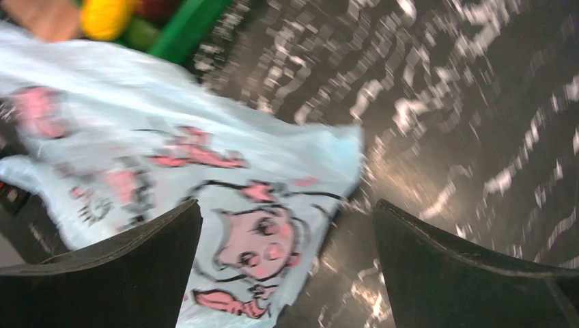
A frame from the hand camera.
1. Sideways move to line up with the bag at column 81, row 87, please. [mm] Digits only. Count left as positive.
+157
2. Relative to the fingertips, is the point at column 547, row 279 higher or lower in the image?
lower
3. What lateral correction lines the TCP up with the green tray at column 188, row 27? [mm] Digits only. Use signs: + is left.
+140
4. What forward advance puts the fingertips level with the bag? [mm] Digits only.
113
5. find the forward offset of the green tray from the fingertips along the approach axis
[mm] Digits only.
344
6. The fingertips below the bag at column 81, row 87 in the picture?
yes
